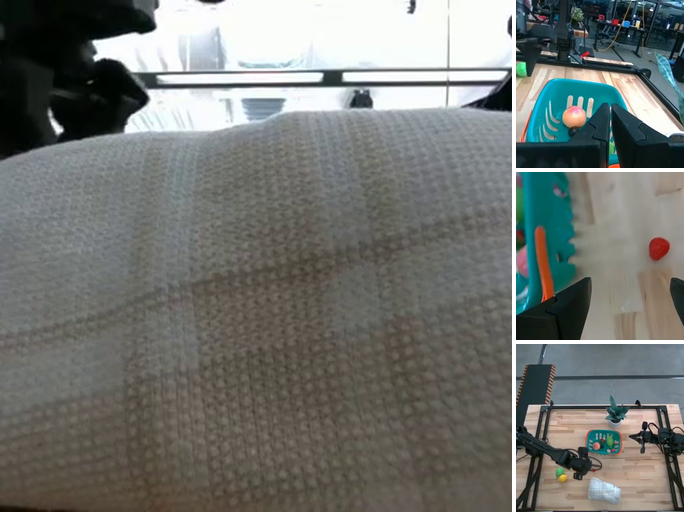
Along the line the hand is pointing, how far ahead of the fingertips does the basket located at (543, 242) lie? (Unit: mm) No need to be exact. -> Roughly 36mm.
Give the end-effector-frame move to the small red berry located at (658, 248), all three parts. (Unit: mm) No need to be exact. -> Go 40mm to the right, 3mm up and 82mm forward.
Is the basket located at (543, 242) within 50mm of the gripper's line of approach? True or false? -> false
